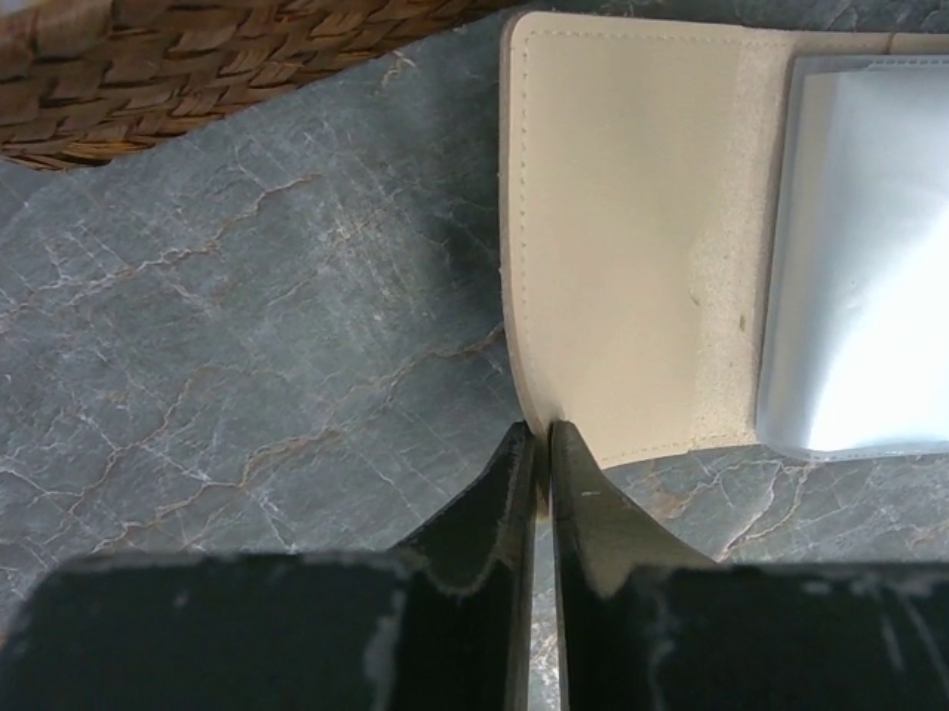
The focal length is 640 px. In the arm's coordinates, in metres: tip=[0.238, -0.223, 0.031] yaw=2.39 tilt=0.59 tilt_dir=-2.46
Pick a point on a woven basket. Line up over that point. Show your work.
Woven basket: pixel (80, 80)
Going straight down, the gripper lands at: (536, 403)
Offset right in the image ~ -0.064 m
Offset up in the image ~ 0.072 m
Image right, in the arm's axes = (cos(yaw), sin(yaw)) = (cos(2.39), sin(2.39)) = (-0.731, 0.683)
Image up, in the arm's axes = (-sin(yaw), cos(yaw)) = (-0.683, -0.731)
Move = offset right * image right + offset up * image up = -0.064 * (-0.731, 0.683) + 0.072 * (-0.683, -0.731) = (-0.002, -0.096) m
Target = tip + move = (0.238, -0.223) + (-0.002, -0.096) = (0.236, -0.319) m
Length of the move = sqrt((-0.002)**2 + (-0.096)**2) = 0.096 m
Lined up to begin with (within 0.02 m)? 0.096 >= 0.02, so no
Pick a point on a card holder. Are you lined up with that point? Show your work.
Card holder: pixel (936, 141)
Going straight down, the gripper lands at: (536, 403)
Offset right in the image ~ 0.087 m
Offset up in the image ~ 0.065 m
Image right, in the arm's axes = (cos(yaw), sin(yaw)) = (cos(2.39), sin(2.39)) = (-0.731, 0.683)
Image up, in the arm's axes = (-sin(yaw), cos(yaw)) = (-0.683, -0.731)
Move = offset right * image right + offset up * image up = 0.087 * (-0.731, 0.683) + 0.065 * (-0.683, -0.731) = (-0.108, 0.012) m
Target = tip + move = (0.238, -0.223) + (-0.108, 0.012) = (0.130, -0.211) m
Length of the move = sqrt((-0.108)**2 + 0.012**2) = 0.109 m
Lined up (within 0.02 m)? 0.109 >= 0.02, so no
